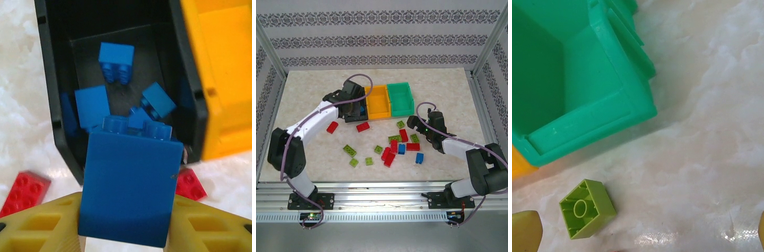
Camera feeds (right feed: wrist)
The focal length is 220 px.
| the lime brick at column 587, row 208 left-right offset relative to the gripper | Left by 46 millimetres |
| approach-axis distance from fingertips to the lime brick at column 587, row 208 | 55 millimetres |
